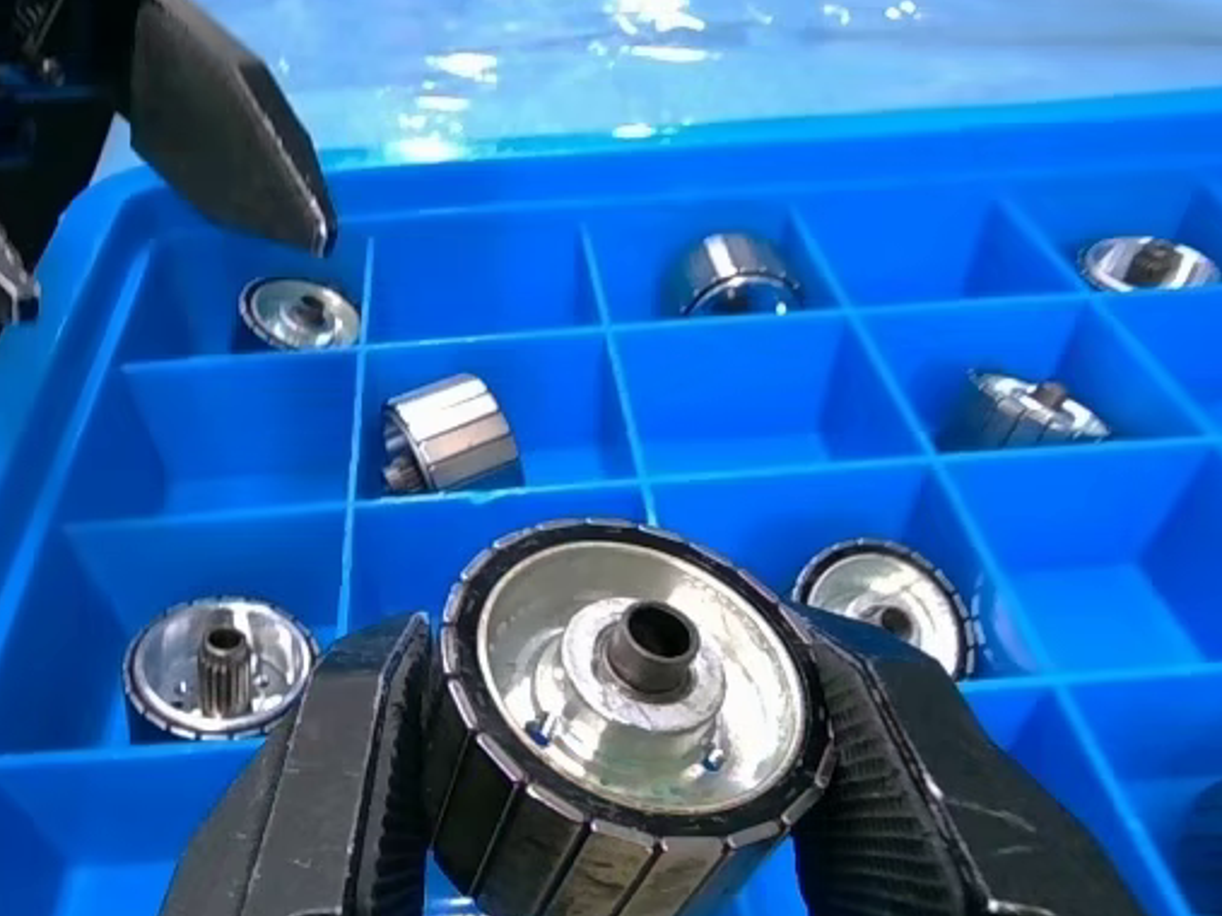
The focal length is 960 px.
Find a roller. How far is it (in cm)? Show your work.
Pixel: (627, 726)
Opposite edges: (439, 725), (833, 759)
Size in pixels = √((833 - 439)² + (759 - 725)²) = 395 px
Real size ≈ 3.3 cm
Distance from the camera = focal length · real size / size in pixels = 960 · 3.3 / 395 = 8.0 cm
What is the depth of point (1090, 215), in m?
0.238
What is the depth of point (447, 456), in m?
0.193
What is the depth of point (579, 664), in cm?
8.1
